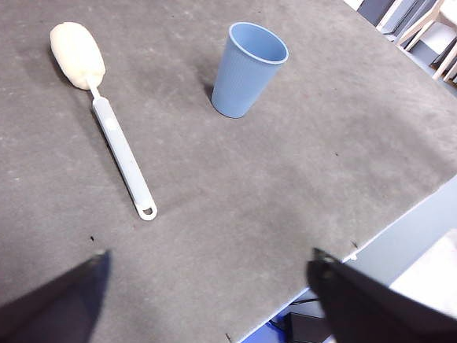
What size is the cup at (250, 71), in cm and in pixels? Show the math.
Real size ≈ 12.4 cm
Edge pixels: (238, 117), (262, 28)
Size in pixels = √((262 − 238)² + (117 − 28)²) = 92 px
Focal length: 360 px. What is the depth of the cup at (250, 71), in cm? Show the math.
Depth = focal length × real size / size in pixels = 360 × 12.4 / 92 = 48.5 cm
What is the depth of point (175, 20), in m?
0.639
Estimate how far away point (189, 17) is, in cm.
66.1
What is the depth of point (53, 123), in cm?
41.4
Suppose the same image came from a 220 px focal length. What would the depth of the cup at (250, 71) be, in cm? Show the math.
Depth = focal length × real size / size in pixels = 220 × 12.4 / 92 = 29.7 cm
